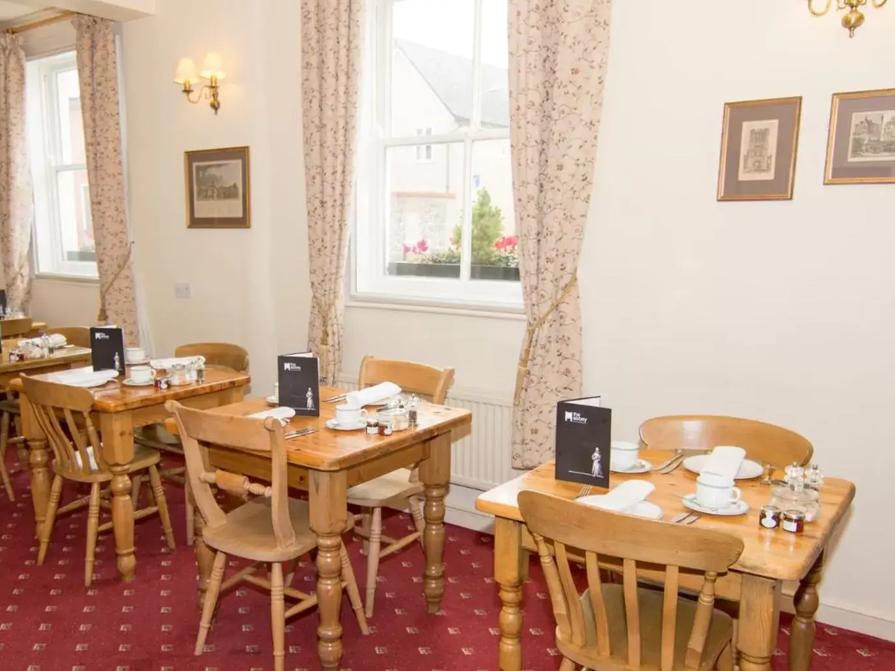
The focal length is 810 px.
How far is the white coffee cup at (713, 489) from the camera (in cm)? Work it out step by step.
Edges: (694, 492), (737, 492)
Actual size ≈ 11.0 cm
Apparent size = 737 − 694 = 43 px
Depth = focal length × actual size / apparent size = 810 × 11.0 / 43 = 207.2 cm
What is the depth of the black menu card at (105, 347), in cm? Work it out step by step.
Edges: (107, 325), (107, 370)
Actual size ≈ 22.0 cm
Apparent size = 370 − 325 = 45 px
Depth = focal length × actual size / apparent size = 810 × 22.0 / 45 = 396.0 cm
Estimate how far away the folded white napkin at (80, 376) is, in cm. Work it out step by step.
Edges: (41, 376), (117, 376)
Actual size ≈ 36.1 cm
Apparent size = 117 − 41 = 76 px
Depth = focal length × actual size / apparent size = 810 × 36.1 / 76 = 384.8 cm
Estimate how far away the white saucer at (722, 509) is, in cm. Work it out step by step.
Edges: (682, 503), (750, 509)
Actual size ≈ 17.6 cm
Apparent size = √((750 − 682)² + (509 − 503)²) = 68 px
Depth = focal length × actual size / apparent size = 810 × 17.6 / 68 = 209.6 cm
